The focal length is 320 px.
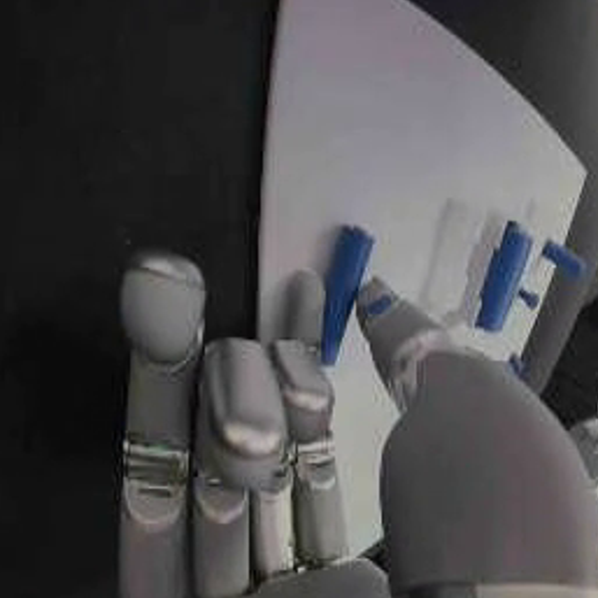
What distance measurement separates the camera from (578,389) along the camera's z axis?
1326 mm

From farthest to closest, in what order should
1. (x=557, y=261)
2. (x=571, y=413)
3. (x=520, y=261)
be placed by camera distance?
1. (x=571, y=413)
2. (x=557, y=261)
3. (x=520, y=261)

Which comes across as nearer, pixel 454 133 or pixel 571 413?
pixel 454 133

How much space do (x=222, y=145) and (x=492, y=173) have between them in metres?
0.168

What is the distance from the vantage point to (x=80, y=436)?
0.355ft

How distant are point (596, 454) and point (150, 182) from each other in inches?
21.88

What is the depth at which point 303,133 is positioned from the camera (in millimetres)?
112

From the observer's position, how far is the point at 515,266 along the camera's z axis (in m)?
0.172

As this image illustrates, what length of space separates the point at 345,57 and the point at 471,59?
0.275 ft

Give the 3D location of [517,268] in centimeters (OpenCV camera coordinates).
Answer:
(13.9, -2.2, 17.2)

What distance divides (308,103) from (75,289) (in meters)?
0.094

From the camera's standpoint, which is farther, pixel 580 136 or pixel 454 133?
pixel 580 136

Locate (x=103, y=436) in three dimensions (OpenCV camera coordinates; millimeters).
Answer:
(-84, 41, 114)

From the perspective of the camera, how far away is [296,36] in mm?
97

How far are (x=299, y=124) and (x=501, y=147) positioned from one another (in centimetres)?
14.7

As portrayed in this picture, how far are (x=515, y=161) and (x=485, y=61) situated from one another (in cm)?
7.1

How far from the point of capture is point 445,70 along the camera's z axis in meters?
0.133

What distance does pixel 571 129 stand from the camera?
8.82 inches

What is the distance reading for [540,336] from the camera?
40.2 centimetres

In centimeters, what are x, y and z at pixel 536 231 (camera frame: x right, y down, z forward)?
(21.4, -6.1, 23.7)

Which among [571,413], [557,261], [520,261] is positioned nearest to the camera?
[520,261]

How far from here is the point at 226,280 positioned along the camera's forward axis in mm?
121

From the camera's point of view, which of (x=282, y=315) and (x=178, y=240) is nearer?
(x=178, y=240)
